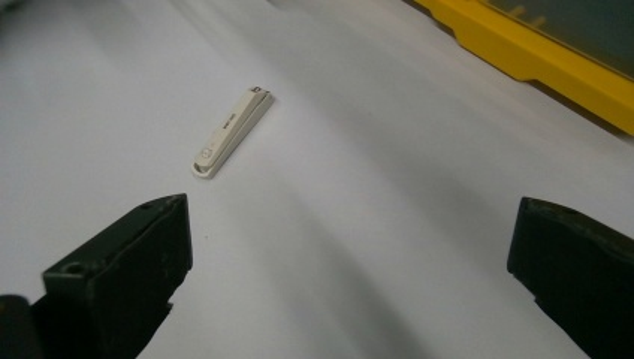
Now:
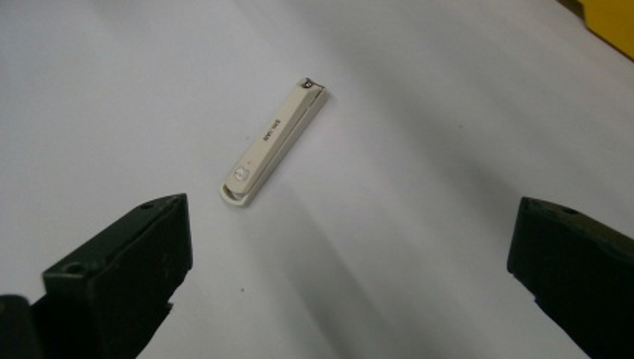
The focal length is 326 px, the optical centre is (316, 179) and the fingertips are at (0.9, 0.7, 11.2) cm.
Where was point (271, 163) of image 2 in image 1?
[230, 145]
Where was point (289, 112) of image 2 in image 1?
[242, 108]
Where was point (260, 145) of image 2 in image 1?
[221, 132]
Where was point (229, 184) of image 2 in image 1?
[198, 161]
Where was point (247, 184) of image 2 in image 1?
[210, 160]
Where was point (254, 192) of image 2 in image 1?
[217, 166]
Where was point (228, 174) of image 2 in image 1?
[197, 154]
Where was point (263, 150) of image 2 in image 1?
[223, 135]
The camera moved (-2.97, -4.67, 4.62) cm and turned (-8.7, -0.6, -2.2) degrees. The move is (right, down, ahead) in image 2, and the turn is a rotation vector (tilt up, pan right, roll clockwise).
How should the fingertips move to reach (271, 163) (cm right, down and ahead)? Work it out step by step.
Match in image 1: (230, 145)
Lens distortion: small
Corrected for the turn = (230, 145) rotated by (8.7, 0.6, 2.2) degrees = (234, 91)
Shift in y = 91 - 163 = -72 px
Pixels from centre = 91 - 179 = -88 px
Depth = (focal length * move down - pixels from centre * move ahead) / shift = (326 * (-4.67) - (-88) * 4.62) / (-72) = (-1522.42 - (-406.56)) / (-72) = -1115.86 / (-72) = 15.5 cm
Right of the camera = (x - centre x) * depth / focal length = (271 - 316) * 15.5 / 326 = -2.1 cm
Down from the camera = (y - centre y) * depth / focal length = (163 - 179) * 15.5 / 326 = -0.8 cm
From the fingertips = (right, down, depth) - fingertips = (-2.1, -0.8, 15.5) - (0.9, 0.7, 11.2) = (-3.0, -1.5, 4.3) cm
Between the fingers? no
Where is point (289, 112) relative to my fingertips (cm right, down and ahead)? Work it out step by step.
Match in image 1: (242, 108)
Lens distortion: small
Corrected for the turn = (242, 108) rotated by (8.7, 0.6, 2.2) degrees = (246, 51)
Shift in y = 51 - 112 = -61 px
Pixels from centre = 51 - 179 = -128 px
Depth = (focal length * move down - pixels from centre * move ahead) / shift = (326 * (-4.67) - (-128) * 4.62) / (-61) = (-1522.42 - (-591.36)) / (-61) = -931.06 / (-61) = 15.3 cm
Right of the camera = (x - centre x) * depth / focal length = (289 - 316) * 15.3 / 326 = -1.3 cm
Down from the camera = (y - centre y) * depth / focal length = (112 - 179) * 15.3 / 326 = -3.1 cm
From the fingertips = (right, down, depth) - fingertips = (-1.3, -3.1, 15.3) - (0.9, 0.7, 11.2) = (-2.2, -3.8, 4.1) cm
Between the fingers? no
